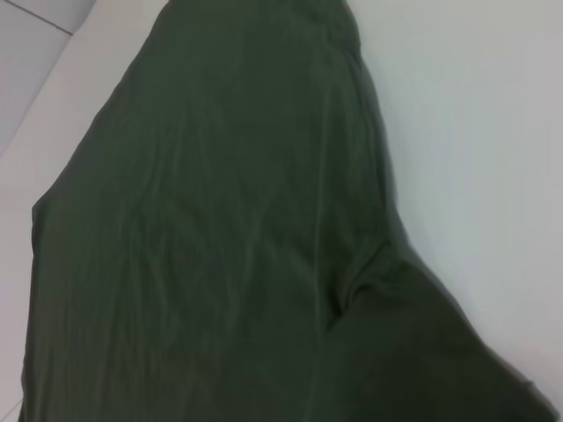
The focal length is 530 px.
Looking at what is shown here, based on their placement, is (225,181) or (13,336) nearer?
(225,181)

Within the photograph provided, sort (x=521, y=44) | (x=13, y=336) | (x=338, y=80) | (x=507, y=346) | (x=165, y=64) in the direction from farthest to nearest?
(x=13, y=336)
(x=165, y=64)
(x=338, y=80)
(x=521, y=44)
(x=507, y=346)

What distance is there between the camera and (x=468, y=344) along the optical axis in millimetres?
204

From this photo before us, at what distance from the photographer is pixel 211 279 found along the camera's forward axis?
13.97 inches

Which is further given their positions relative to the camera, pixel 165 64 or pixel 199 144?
pixel 165 64

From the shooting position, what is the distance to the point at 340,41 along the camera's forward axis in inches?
12.82

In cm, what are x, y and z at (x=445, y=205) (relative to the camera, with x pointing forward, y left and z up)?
(23.8, -7.0, 0.3)

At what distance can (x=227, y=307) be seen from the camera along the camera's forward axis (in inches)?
13.00

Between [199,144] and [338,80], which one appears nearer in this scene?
[338,80]

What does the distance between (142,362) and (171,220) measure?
4.33 inches

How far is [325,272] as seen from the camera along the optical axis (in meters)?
0.254

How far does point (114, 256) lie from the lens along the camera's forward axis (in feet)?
1.615

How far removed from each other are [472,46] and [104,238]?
39.5 centimetres

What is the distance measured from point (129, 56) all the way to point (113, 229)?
9.62 inches

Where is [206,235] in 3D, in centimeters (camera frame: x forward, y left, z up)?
(37.7, 5.7, -1.6)

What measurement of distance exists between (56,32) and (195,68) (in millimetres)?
560

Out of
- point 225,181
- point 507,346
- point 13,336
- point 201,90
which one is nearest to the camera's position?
point 507,346

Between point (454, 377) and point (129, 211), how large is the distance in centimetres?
36.8

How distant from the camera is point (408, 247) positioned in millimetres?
246

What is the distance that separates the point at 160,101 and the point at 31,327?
12.21 inches

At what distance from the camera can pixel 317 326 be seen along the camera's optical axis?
251 mm

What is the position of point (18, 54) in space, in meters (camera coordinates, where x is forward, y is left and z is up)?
(0.928, 0.462, 0.272)

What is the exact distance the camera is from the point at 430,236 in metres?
0.238
